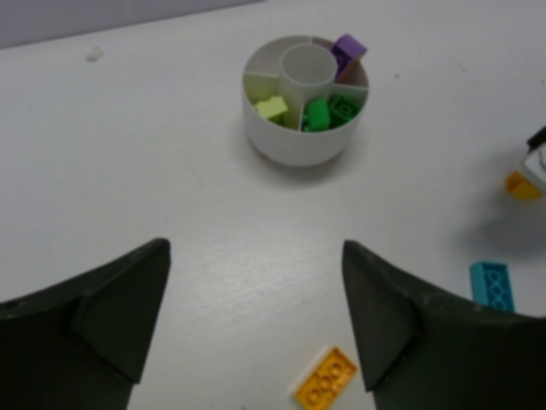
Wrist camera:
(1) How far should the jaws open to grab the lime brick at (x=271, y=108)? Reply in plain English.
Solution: The physical width of the lime brick at (x=271, y=108) comes out to 3.2 cm.
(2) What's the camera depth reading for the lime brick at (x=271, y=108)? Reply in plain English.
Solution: The lime brick at (x=271, y=108) appears at a camera distance of 37.1 cm.
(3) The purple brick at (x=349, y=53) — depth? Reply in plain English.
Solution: The camera sees the purple brick at (x=349, y=53) at a depth of 38.4 cm.
